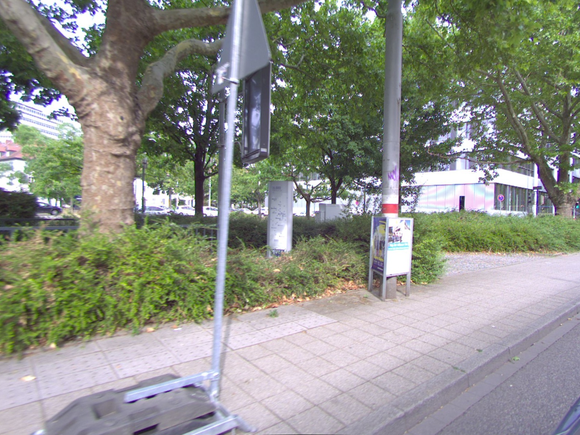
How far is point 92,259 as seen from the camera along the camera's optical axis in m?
3.80

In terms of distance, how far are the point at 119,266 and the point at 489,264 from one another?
32.1 ft

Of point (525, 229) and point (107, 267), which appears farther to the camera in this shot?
point (525, 229)

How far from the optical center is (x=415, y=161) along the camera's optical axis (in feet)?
90.9

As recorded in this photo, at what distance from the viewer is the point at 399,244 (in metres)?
5.64

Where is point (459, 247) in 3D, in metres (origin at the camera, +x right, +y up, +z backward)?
(6.48, -1.08, -13.47)

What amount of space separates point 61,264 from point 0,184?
848cm

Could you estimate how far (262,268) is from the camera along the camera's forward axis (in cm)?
665

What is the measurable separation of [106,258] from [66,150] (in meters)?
56.2

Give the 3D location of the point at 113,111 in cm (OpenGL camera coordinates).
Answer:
(-203, 118, -424)

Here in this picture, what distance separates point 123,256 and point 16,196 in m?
7.38

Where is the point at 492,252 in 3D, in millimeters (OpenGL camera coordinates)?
(7681, -1273, -13323)

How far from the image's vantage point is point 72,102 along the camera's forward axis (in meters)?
4.12

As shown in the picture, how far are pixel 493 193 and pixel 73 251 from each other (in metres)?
45.8

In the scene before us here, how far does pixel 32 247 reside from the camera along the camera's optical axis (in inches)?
143

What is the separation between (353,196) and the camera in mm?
7648

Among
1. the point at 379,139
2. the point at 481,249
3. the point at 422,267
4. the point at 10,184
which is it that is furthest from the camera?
the point at 379,139

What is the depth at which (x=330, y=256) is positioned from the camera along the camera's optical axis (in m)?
6.41

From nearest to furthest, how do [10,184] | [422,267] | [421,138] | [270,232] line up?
[422,267] → [270,232] → [10,184] → [421,138]

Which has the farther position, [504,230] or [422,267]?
[504,230]

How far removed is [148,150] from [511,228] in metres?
15.7

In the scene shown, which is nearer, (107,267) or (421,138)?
(107,267)

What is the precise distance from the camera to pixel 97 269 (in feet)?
12.7
